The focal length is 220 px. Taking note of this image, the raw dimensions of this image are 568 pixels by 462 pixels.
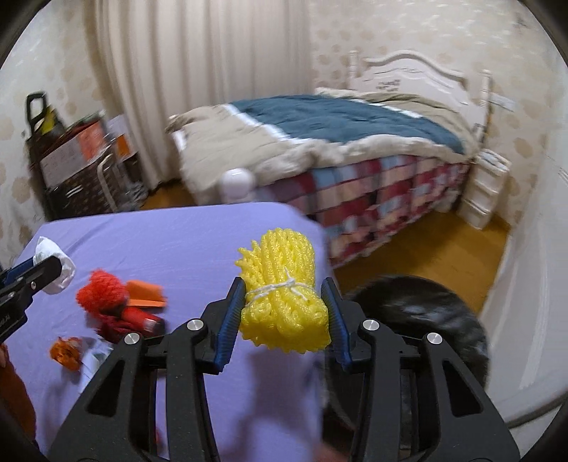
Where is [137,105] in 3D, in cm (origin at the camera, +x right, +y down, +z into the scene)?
(-122.6, -103.8, 129.4)

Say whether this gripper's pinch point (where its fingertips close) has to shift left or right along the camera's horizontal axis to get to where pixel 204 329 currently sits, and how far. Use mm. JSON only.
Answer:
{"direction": "left", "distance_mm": 31}

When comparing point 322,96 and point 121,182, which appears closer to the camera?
point 121,182

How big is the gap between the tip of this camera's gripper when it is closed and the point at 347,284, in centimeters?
93.2

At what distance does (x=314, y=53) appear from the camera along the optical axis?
6.118 feet

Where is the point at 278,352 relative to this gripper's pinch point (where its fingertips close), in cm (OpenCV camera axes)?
(-0.6, 7.2, 4.3)

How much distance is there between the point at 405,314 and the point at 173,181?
7.049 ft

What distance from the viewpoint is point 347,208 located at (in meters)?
0.61

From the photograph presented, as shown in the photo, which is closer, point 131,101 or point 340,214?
point 340,214

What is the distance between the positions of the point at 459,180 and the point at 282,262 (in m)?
1.68

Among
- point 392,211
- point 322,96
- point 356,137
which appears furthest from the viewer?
point 322,96

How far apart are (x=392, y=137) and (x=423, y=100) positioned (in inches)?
48.39

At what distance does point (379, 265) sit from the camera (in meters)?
1.06

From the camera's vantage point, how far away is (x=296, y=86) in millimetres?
2009

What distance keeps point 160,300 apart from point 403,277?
0.35m

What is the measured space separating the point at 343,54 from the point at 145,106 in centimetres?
216.2

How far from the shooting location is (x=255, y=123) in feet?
2.43

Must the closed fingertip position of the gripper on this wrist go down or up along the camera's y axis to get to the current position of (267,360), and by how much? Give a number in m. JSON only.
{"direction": "down", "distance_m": 0.078}

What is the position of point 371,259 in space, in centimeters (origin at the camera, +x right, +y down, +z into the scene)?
(46.2, 15.8, 109.3)

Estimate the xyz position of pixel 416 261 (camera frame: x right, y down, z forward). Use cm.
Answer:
(74.0, 17.8, 105.3)

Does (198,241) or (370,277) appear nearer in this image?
(198,241)

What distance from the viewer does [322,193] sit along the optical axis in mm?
534

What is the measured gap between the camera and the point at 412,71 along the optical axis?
1.36m

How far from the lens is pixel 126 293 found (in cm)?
20.3

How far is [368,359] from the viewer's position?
0.06 meters

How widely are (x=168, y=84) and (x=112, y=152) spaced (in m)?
0.76

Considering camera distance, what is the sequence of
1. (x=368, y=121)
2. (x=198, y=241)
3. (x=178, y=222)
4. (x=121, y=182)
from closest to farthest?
(x=198, y=241) < (x=178, y=222) < (x=368, y=121) < (x=121, y=182)
